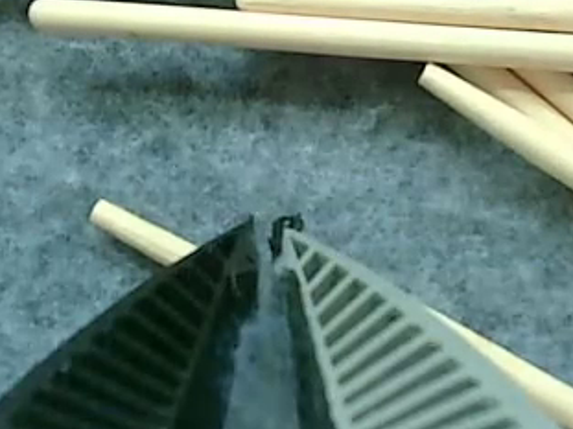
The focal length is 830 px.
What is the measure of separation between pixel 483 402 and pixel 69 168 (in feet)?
0.26

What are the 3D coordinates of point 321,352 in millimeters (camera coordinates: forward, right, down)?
(104, 4, 17)

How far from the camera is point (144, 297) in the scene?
0.364ft

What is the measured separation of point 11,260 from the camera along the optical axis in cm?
14.1

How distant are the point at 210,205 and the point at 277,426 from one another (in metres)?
0.04

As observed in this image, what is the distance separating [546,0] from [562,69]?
0.01 metres

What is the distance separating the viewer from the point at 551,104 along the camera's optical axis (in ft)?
0.42

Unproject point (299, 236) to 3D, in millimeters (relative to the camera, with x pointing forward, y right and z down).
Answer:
(125, 2, 3)

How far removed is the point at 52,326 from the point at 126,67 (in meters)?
0.04

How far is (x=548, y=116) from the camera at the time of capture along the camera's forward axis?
12.8cm

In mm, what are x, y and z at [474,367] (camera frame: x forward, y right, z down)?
(97, 21, 17)

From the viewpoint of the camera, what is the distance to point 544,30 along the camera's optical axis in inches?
4.85

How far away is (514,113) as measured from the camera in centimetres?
12.4

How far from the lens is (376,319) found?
0.354 ft

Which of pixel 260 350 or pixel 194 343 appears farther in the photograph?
pixel 260 350

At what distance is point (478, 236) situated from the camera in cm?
13.4

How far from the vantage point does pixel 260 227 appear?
13.7cm

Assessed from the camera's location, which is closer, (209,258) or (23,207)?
(209,258)

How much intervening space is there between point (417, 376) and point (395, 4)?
0.06 metres

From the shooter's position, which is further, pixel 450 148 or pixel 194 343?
pixel 450 148
